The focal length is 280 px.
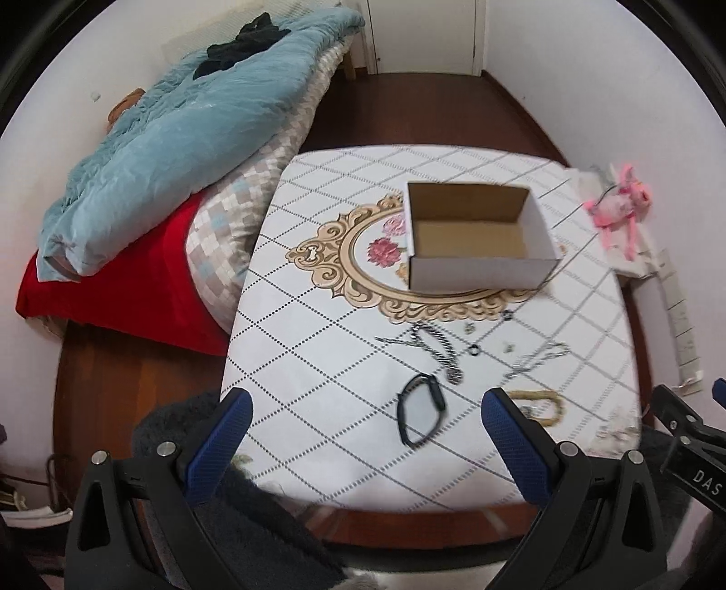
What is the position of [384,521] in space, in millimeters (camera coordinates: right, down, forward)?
(48, 541, 556)

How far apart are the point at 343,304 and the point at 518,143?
55.84 inches

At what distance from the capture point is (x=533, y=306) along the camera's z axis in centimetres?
30.3

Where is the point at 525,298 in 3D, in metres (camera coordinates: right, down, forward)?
(0.201, -0.012, 0.308)

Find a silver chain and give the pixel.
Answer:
[538,359]

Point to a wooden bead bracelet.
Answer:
(542,406)

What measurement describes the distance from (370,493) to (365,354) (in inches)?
6.00

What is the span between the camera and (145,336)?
1.934 ft

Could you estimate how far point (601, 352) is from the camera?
0.862 ft

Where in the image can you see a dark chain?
[436, 345]

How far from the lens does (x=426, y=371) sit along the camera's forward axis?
28.9 cm

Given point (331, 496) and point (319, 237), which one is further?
point (319, 237)

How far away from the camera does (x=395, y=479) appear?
245 millimetres

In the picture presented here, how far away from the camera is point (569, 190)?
1.241 feet

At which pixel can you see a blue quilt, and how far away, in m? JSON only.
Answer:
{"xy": [182, 136], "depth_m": 0.333}

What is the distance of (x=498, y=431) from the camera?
91 mm

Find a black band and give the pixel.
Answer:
[420, 415]

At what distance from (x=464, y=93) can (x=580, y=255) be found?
5.799 feet

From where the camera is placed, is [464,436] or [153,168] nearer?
[464,436]

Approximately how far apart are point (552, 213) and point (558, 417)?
31.4 centimetres

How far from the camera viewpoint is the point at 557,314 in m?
0.29

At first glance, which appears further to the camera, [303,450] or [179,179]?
[179,179]

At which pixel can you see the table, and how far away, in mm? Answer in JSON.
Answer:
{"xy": [318, 318], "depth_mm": 330}
